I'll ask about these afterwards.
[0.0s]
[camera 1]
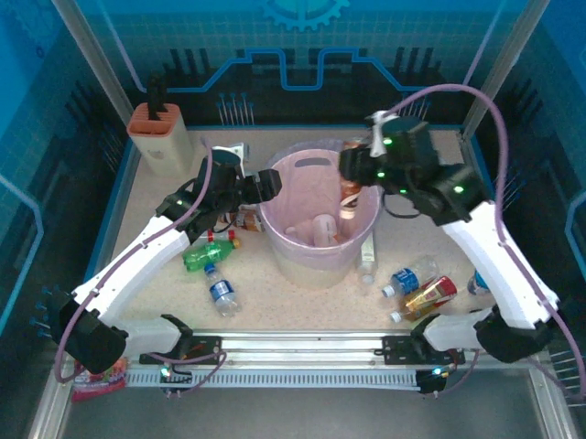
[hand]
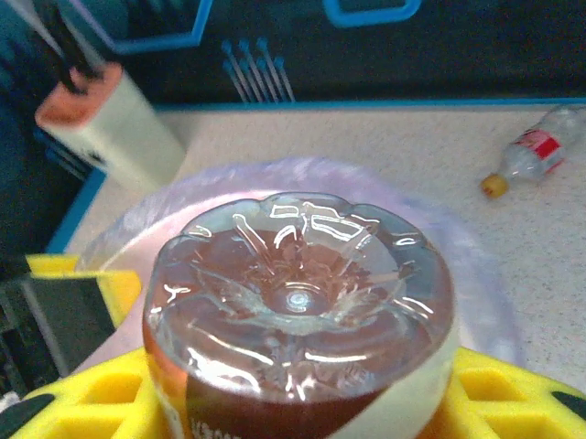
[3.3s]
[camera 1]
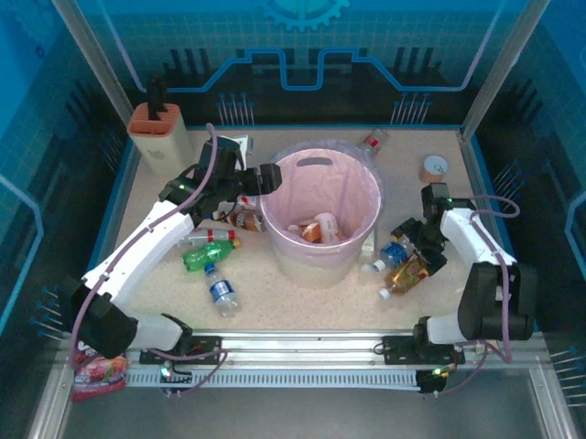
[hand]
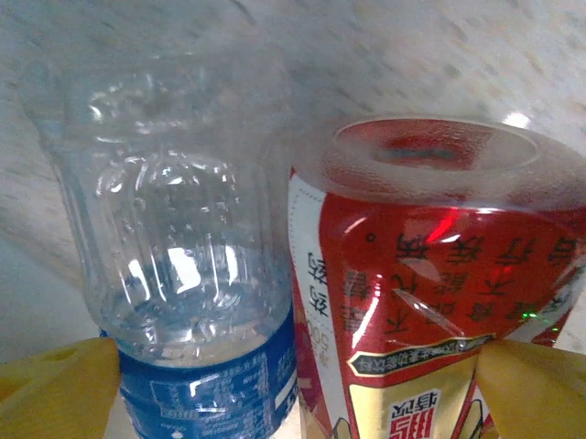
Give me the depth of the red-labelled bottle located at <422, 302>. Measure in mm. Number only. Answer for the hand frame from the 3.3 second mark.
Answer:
75
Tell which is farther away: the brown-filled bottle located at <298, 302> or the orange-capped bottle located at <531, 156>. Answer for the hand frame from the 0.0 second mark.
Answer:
orange-capped bottle
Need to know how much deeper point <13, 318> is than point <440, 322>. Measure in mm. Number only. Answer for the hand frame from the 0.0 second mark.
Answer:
121
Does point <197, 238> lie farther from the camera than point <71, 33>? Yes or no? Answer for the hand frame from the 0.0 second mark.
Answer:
no
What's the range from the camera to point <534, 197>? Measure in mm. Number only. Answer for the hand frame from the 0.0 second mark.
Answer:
475
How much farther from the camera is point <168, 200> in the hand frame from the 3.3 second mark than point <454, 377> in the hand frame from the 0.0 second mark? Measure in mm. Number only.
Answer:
63
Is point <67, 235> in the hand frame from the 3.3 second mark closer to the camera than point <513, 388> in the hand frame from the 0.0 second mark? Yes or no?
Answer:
no
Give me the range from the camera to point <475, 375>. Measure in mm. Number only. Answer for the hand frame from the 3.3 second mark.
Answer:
92
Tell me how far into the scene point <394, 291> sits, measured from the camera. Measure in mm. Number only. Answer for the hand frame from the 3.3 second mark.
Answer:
73
